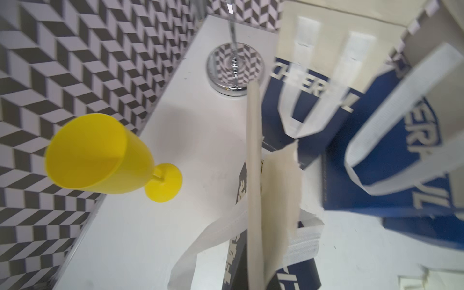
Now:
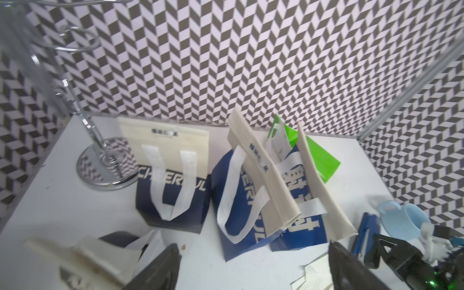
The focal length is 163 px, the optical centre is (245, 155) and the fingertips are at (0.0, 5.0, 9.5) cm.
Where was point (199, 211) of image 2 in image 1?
[325, 139]
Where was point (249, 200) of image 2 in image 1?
[416, 146]
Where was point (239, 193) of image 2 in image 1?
[391, 133]
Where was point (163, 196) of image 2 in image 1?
[294, 106]
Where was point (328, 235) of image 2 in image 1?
out of view
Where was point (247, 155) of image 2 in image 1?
[461, 62]
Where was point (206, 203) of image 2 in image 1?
[337, 132]
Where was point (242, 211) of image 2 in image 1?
[389, 158]
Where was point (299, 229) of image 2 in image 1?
out of view
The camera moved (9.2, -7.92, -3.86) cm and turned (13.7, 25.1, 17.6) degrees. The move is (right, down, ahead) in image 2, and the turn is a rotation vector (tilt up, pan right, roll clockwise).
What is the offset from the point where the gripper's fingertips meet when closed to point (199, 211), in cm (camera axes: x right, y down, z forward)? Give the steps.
Match in image 1: (325, 139)
Lens distortion: small
With the camera's turn undone = (325, 139) rotated by (-13.7, -25.1, -17.6) degrees = (247, 167)
Disparity in x = 247 - 199 = 48 px
Pixels from centre = 247 - 245 = 2 px
Depth = (focal length * move right - pixels from centre * move ahead) / disparity = (163 * 9.2 - 2 * (-3.86)) / 48 = (1499.6 - (-7.72)) / 48 = 1507.32 / 48 = 31.4 cm
Right of the camera ≈ -9.1 cm
Down from the camera ≈ 10.1 cm
From the fingertips = (right, down, depth) - fingertips = (-9.1, 10.1, 31.4) - (0.0, 5.0, 9.5) = (-9.1, 5.1, 21.9) cm
Between the fingers? no
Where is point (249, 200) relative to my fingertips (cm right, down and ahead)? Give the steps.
Match in image 1: (416, 146)
Lens distortion: small
With the camera's turn undone = (416, 146) rotated by (-13.7, -25.1, -17.6) degrees = (306, 154)
Disparity in x = 306 - 249 = 57 px
Pixels from centre = 306 - 245 = 61 px
Depth = (focal length * move right - pixels from centre * move ahead) / disparity = (163 * 9.2 - 61 * (-3.86)) / 57 = (1499.6 - (-235.46)) / 57 = 1735.06 / 57 = 30.4 cm
Right of the camera ≈ 0.7 cm
Down from the camera ≈ 7.9 cm
From the fingertips = (right, down, depth) - fingertips = (0.7, 7.9, 30.4) - (0.0, 5.0, 9.5) = (0.7, 2.9, 20.9) cm
Between the fingers? no
